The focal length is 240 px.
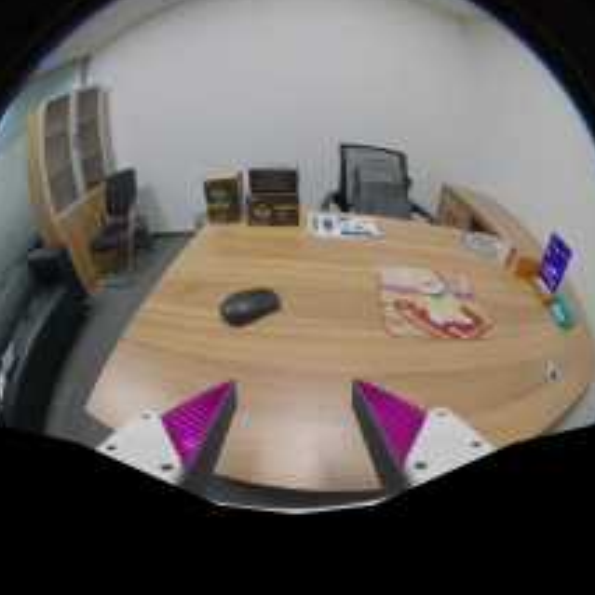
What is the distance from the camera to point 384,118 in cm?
128.4

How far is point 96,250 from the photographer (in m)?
1.404

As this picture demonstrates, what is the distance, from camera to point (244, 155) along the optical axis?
62.69 inches

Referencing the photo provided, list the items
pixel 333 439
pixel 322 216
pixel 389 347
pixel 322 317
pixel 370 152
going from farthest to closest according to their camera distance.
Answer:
pixel 370 152
pixel 322 216
pixel 322 317
pixel 389 347
pixel 333 439

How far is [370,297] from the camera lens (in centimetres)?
46.5

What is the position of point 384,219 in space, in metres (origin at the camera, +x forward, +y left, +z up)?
(0.730, -0.281, 0.252)

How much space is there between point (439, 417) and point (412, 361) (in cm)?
29.3

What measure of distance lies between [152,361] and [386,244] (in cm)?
60.5

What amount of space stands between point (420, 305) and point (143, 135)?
7.713 feet

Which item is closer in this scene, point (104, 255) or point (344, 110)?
point (344, 110)

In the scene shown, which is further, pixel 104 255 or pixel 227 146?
pixel 104 255

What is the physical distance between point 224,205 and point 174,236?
1.792 m

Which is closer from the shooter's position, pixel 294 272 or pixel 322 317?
pixel 322 317

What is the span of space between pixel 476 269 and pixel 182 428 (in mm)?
733

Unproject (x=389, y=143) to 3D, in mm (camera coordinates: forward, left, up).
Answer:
(1406, -665, 1098)

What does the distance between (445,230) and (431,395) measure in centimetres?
62.7

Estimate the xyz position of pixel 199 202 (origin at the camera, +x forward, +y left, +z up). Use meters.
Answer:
(1.880, 0.845, 0.817)

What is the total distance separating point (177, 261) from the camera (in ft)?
1.832

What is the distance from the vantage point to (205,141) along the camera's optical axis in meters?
1.513

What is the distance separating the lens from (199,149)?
1560 mm

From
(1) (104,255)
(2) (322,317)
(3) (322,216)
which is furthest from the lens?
(1) (104,255)

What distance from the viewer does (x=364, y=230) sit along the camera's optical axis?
2.183 feet

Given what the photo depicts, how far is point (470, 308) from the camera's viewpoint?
0.437 meters
